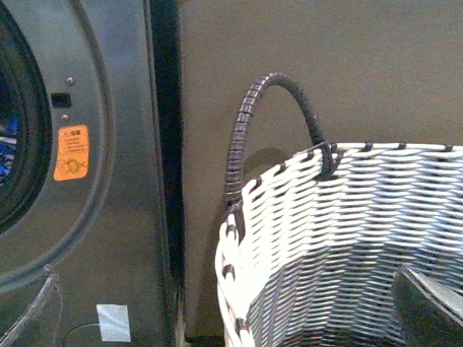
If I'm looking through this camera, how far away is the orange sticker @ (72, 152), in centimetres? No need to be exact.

Maybe 42 centimetres.

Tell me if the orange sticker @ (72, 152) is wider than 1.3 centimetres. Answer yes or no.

Yes.

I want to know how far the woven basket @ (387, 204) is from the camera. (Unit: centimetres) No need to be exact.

I'd say 41 centimetres.

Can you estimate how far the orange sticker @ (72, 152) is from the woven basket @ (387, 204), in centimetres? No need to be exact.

Straight line: 32 centimetres.

